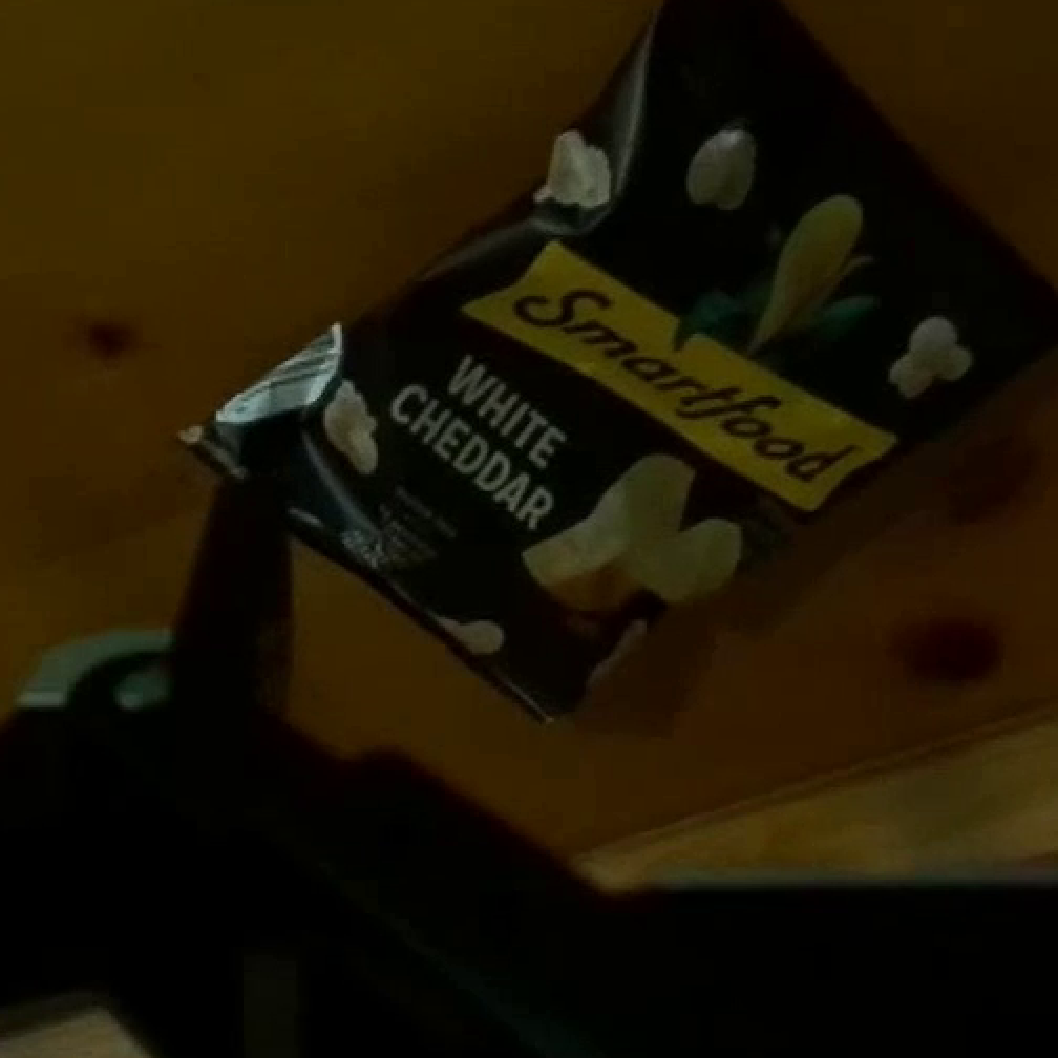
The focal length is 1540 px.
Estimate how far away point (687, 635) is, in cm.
40.3
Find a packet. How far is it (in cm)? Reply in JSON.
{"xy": [733, 311], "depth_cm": 31.9}
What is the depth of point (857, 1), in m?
0.325
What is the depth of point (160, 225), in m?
0.348
